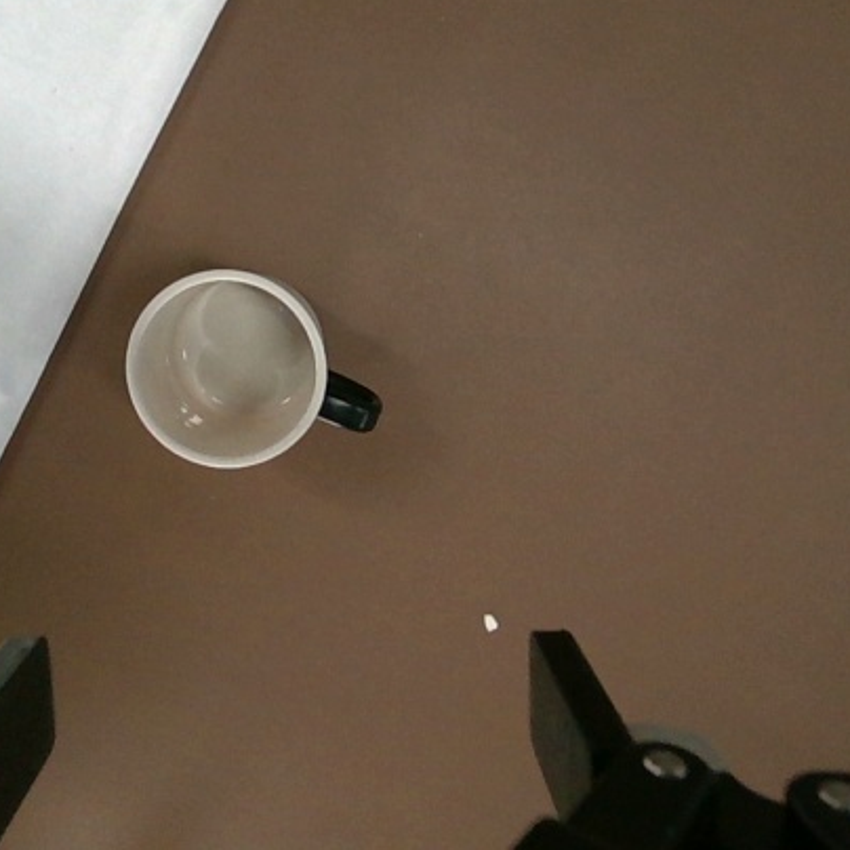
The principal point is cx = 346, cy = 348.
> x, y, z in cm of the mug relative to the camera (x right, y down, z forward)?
[-6.7, 1.9, 47.1]
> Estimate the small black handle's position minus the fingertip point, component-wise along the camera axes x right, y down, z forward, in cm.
[1.4, -3.0, 24.4]
